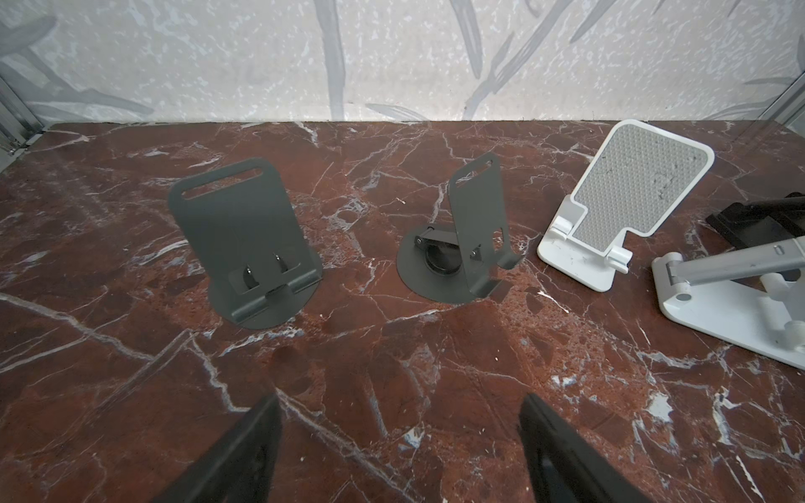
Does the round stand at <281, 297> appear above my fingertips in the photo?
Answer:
Yes.
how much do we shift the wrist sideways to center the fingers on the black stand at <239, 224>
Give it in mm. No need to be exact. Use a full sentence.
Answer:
The lateral move that lines the hand up with the black stand at <239, 224> is 96 mm left.
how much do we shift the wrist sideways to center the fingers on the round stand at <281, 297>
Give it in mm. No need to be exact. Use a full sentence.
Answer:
The lateral move that lines the hand up with the round stand at <281, 297> is 81 mm left.
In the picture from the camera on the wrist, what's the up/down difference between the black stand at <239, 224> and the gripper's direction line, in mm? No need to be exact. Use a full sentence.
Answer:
Aligning the fingers with the black stand at <239, 224>, as seen in the wrist camera, takes a vertical move of 25 mm up.
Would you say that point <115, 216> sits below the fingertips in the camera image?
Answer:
No.
